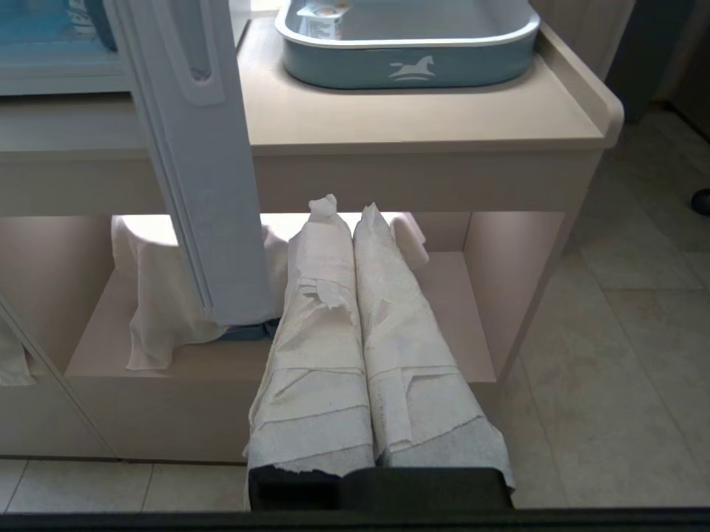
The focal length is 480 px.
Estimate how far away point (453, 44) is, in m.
0.58
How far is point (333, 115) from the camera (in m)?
0.58
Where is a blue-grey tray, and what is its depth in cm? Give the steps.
Location: (410, 67)
Edges: (284, 44), (532, 44)
Apparent size = 532 - 284 = 248 px
True size ≈ 31.7 cm
Distance from the camera = focal length * true size / apparent size = 480 * 31.7 / 248 = 61.4 cm
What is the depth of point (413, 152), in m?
0.54
